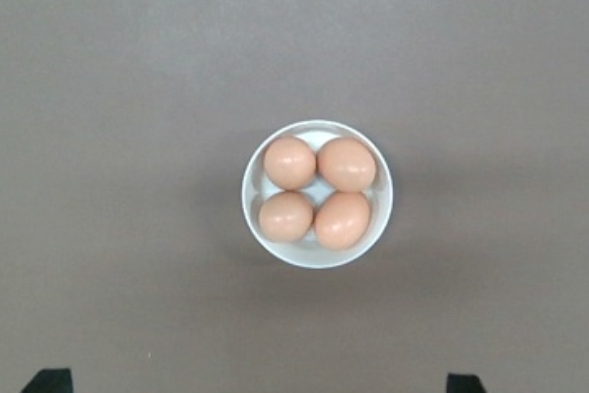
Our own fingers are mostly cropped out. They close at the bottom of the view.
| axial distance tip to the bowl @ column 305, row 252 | 35 centimeters |
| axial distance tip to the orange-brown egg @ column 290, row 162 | 34 centimeters |
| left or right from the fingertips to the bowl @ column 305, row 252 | right |
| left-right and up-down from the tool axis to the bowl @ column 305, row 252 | 1 centimeter right; 6 centimeters down |
